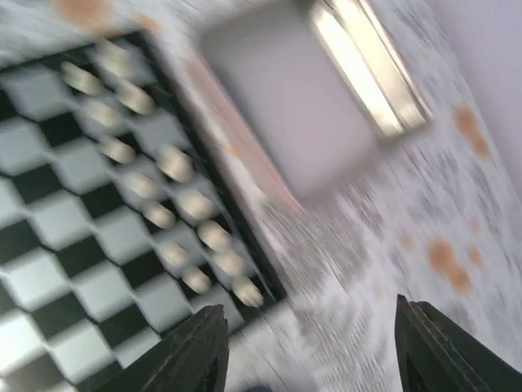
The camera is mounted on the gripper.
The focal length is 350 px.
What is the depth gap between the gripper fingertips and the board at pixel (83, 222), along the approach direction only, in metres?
Still 0.159 m.
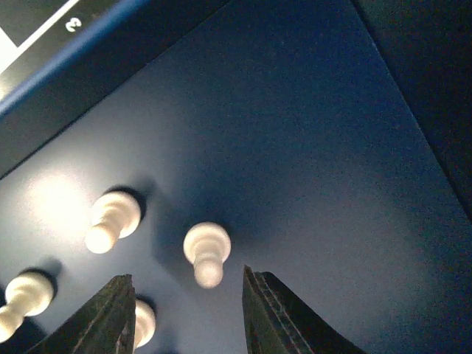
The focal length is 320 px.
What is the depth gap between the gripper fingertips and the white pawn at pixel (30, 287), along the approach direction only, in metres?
Still 0.014 m.
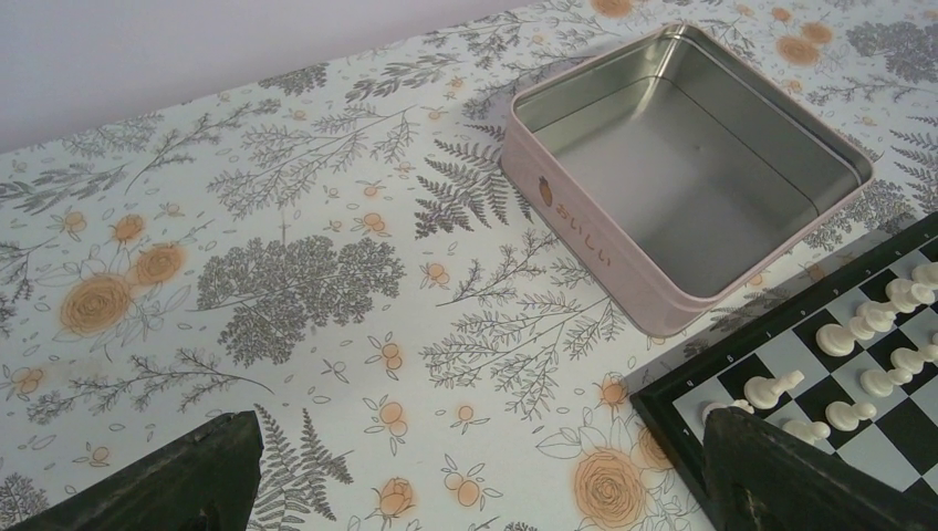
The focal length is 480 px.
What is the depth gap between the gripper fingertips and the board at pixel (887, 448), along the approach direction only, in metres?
Still 0.126 m.
